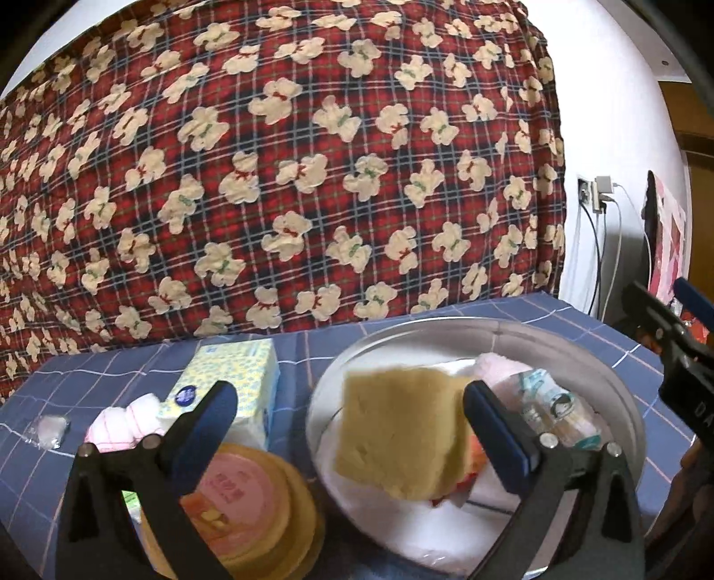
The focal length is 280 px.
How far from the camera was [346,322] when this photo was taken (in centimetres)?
46.9

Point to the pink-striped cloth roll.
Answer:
(121, 424)

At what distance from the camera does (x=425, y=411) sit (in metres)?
0.108

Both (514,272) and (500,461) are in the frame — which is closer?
(500,461)

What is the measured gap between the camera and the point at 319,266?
0.421 m

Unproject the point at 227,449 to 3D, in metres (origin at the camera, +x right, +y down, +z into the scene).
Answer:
(-0.078, 0.092, 0.145)

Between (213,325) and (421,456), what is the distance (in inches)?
15.69

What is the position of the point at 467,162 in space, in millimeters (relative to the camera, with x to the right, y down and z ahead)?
(213, -257, 409)

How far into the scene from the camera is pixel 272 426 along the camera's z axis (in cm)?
23.9

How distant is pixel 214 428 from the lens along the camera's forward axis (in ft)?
0.278

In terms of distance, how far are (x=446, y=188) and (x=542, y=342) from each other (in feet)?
1.001

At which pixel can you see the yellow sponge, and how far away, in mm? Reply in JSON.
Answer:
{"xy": [402, 428], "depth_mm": 111}

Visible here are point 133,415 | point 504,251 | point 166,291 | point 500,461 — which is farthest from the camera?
point 504,251

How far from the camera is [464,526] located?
0.382ft

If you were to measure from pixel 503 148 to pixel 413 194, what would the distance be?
223mm

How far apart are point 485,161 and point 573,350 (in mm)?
367

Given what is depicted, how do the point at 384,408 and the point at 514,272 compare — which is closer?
the point at 384,408

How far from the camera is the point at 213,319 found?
405 millimetres

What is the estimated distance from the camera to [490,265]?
0.494 m

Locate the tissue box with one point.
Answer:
(237, 379)

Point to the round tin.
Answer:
[625,384]
